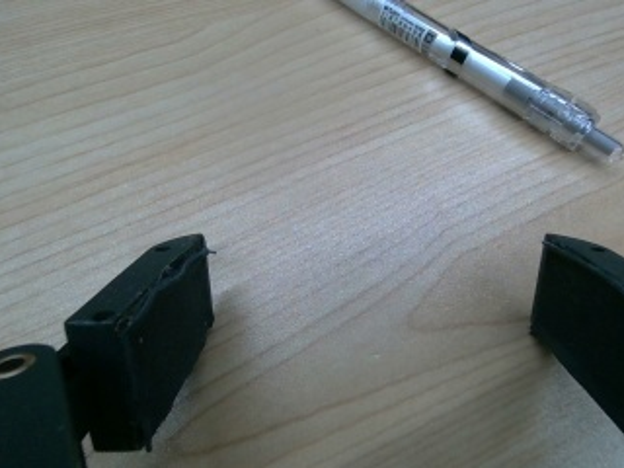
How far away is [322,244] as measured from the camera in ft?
0.371

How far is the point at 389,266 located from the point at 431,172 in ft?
0.109

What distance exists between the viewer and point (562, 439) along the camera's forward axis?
0.089m

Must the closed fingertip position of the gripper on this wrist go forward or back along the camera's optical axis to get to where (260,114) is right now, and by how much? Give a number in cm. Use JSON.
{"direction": "forward", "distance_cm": 2.3}

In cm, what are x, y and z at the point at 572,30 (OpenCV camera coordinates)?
(9.6, -7.5, 15.1)

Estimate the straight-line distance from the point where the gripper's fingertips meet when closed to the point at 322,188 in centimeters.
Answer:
2.5

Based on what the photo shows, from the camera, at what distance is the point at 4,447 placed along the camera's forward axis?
0.158 feet

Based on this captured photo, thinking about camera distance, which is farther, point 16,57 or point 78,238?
point 16,57

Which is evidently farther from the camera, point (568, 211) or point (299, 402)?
point (568, 211)

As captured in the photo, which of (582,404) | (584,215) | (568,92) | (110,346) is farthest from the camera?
(568,92)

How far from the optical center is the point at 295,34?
0.154m

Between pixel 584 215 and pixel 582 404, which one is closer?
pixel 582 404

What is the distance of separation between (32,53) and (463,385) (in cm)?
17.6

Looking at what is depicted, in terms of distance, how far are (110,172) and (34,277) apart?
3.5cm

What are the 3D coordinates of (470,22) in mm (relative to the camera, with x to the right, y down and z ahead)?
(59, -79, 154)

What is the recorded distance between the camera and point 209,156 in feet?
0.421

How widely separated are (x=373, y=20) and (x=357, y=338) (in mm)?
114

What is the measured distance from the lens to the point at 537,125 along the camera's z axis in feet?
0.412

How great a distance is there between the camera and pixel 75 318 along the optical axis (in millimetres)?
62

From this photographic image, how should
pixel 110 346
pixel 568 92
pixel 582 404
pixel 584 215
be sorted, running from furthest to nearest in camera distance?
pixel 568 92
pixel 584 215
pixel 582 404
pixel 110 346

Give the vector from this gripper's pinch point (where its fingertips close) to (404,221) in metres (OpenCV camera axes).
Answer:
(0.011, -0.011, 0.002)

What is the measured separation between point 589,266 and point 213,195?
9.3 cm

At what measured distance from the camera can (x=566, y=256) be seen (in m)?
0.078

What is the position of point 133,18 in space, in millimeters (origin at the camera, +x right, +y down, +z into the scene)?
(-67, -81, 162)

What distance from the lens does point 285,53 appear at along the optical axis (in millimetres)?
149

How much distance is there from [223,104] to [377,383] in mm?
97

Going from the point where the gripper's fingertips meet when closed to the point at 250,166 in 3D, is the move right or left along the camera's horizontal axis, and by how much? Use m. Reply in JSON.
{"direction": "left", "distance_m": 0.033}
